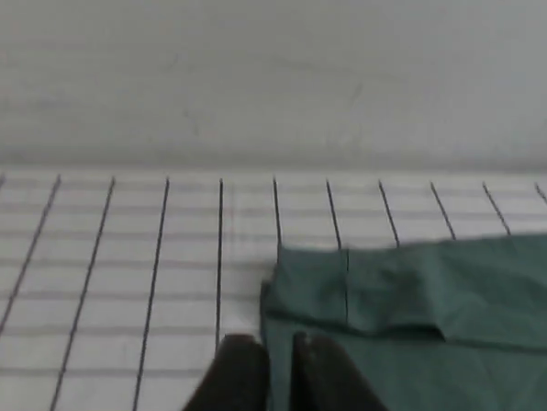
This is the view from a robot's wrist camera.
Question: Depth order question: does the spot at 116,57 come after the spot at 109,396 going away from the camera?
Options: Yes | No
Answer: Yes

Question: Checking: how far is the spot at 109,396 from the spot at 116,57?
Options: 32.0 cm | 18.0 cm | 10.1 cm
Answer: 32.0 cm

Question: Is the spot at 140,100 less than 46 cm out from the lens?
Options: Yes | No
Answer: No

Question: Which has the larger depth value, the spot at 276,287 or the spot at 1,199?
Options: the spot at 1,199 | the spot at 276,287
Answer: the spot at 1,199

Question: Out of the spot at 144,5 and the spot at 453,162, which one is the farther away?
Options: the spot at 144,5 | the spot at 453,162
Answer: the spot at 453,162

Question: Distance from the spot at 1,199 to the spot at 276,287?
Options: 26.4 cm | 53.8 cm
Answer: 26.4 cm

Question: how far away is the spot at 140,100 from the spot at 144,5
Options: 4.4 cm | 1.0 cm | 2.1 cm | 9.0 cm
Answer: 9.0 cm

